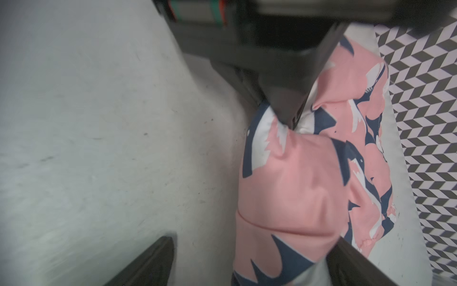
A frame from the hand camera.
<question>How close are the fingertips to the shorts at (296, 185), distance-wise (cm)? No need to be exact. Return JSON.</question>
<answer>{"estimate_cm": 5}</answer>
